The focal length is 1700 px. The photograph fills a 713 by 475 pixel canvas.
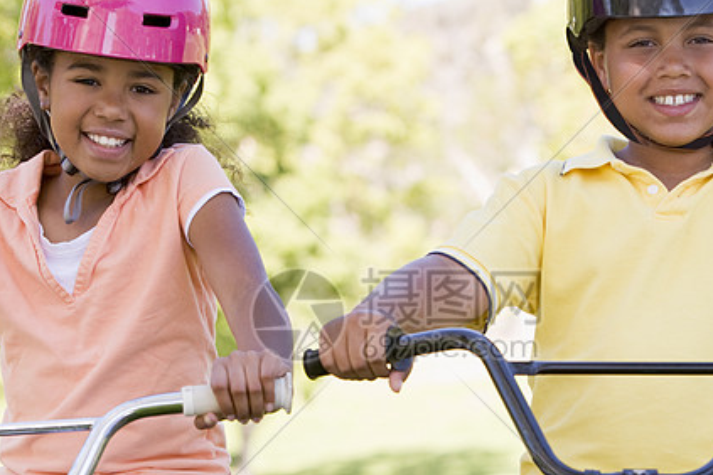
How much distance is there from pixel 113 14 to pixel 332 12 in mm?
25065

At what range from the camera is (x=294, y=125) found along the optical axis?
2488 cm

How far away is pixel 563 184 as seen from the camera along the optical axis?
151 inches

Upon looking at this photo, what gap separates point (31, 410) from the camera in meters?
3.91

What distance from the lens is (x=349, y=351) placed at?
10.5 feet

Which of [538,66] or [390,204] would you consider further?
[390,204]

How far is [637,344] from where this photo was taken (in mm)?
3594

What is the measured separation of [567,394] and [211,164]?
3.41ft

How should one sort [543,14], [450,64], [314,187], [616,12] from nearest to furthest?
[616,12], [543,14], [314,187], [450,64]

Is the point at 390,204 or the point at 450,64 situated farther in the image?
the point at 450,64

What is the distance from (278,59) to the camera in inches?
1097

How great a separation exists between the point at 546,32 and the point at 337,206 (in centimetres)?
894

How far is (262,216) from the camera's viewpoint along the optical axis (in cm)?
1920

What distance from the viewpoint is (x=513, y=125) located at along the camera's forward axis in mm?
30991

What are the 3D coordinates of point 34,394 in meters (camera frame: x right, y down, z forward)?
(-0.74, 0.36, 3.92)

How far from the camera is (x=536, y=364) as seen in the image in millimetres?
3021

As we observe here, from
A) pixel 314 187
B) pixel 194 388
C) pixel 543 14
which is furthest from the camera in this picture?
pixel 314 187

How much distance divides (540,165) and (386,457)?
39307 millimetres

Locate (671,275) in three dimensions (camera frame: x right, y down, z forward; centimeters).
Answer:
(68, 8, 364)

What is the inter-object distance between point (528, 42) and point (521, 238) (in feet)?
58.9

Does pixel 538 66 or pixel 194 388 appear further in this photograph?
pixel 538 66

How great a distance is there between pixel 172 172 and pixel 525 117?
79.2 feet

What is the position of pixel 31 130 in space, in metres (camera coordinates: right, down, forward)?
(-0.87, -0.28, 4.58)
